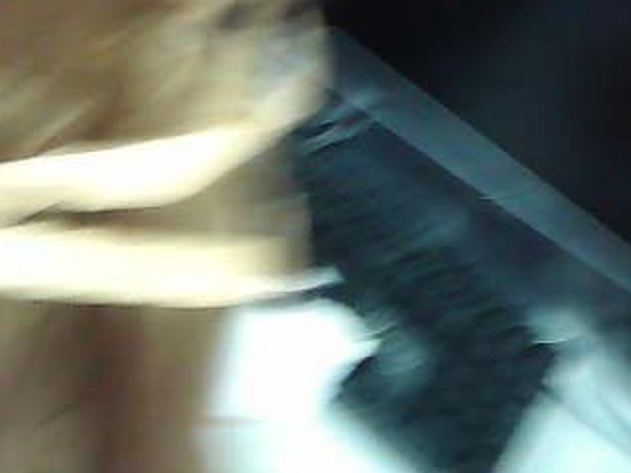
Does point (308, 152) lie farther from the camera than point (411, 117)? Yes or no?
Yes
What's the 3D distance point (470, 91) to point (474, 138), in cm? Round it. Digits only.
3
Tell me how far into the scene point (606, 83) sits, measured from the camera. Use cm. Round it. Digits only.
45
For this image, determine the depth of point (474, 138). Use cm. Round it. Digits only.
52
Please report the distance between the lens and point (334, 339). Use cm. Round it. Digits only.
57
